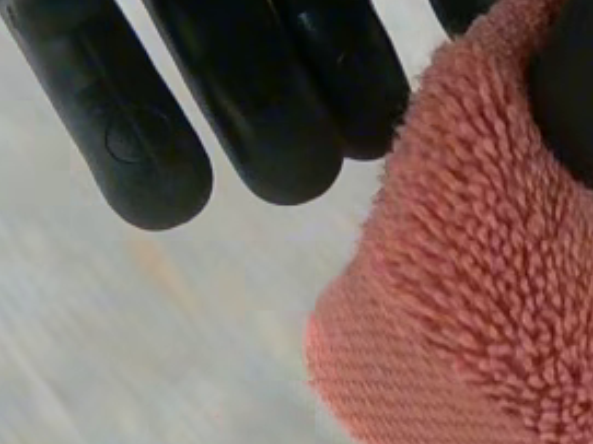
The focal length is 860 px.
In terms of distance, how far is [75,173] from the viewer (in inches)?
26.41

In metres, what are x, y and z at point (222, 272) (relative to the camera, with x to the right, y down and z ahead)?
(-0.051, 0.036, 0.620)

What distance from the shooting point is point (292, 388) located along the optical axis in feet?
1.923

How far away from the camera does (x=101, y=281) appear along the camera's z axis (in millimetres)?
645

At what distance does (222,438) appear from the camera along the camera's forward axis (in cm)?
59.1

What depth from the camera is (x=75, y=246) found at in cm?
65.7

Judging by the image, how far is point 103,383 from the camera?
625mm

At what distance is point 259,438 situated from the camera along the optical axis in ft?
1.915

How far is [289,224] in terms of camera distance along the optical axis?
61.5 centimetres

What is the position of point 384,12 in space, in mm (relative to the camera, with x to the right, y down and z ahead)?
(66, -157, 636)

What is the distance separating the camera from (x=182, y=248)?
2.078 ft
